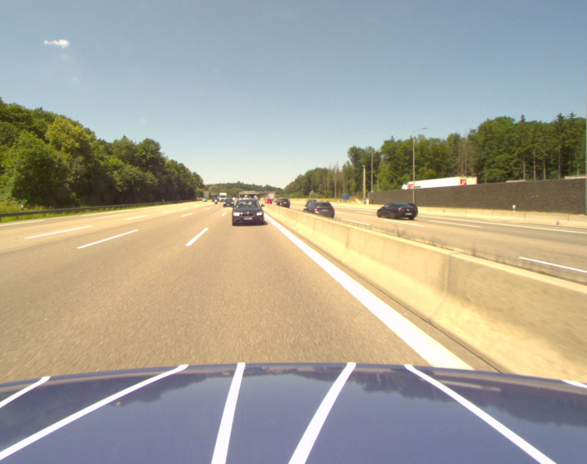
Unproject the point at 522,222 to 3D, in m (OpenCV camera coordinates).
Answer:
(17.90, -0.99, 29.76)

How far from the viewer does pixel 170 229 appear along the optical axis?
54.3 ft

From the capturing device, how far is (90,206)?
44.0 m

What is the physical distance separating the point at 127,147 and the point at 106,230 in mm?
63331

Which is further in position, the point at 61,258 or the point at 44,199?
the point at 44,199

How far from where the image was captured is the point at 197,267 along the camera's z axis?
301 inches

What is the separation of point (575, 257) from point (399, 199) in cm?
4868

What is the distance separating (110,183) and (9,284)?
55.5 m

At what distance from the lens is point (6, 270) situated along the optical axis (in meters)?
7.10

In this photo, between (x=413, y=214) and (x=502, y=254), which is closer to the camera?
(x=502, y=254)

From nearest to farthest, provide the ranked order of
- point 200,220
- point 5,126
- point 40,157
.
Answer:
1. point 200,220
2. point 40,157
3. point 5,126

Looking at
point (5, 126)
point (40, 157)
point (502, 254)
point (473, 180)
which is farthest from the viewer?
point (5, 126)

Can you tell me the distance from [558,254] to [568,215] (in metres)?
17.2

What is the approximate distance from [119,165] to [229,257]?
62044 millimetres

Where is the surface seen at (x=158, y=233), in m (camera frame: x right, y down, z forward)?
(-6.57, 0.07, 14.84)

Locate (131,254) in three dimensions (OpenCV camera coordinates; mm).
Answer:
(-5011, 685, 9384)

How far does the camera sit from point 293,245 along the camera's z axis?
1102 cm

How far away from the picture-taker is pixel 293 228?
14.7 m

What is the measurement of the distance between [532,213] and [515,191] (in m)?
7.61

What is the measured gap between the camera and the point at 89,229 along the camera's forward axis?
55.1 feet

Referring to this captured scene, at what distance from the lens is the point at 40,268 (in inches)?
289

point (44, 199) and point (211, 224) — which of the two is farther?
point (44, 199)

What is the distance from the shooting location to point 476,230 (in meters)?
21.3
